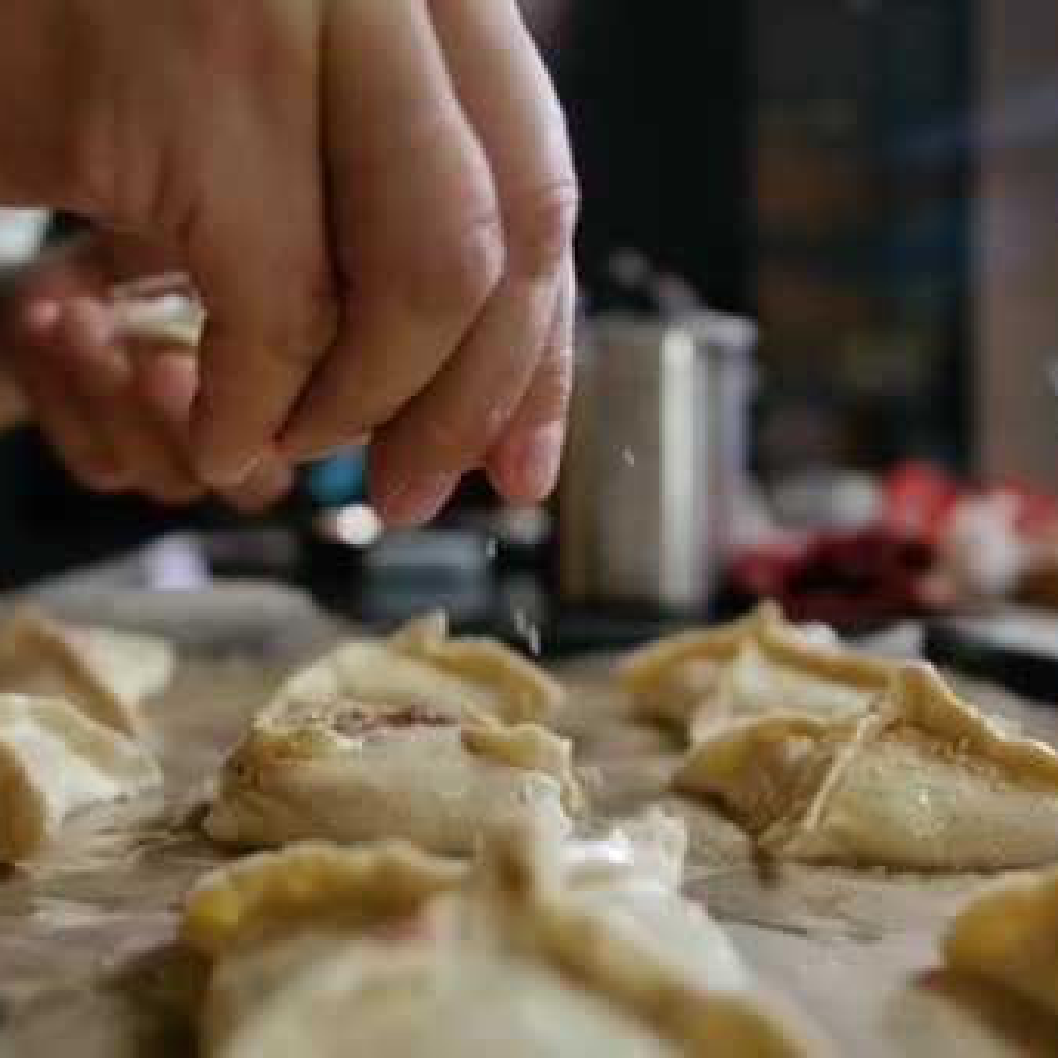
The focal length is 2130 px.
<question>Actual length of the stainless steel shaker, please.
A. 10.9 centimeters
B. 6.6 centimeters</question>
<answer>A. 10.9 centimeters</answer>
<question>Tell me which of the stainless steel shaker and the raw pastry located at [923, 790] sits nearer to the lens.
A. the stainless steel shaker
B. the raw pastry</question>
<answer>B. the raw pastry</answer>
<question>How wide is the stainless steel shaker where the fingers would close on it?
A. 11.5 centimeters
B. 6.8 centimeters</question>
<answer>B. 6.8 centimeters</answer>
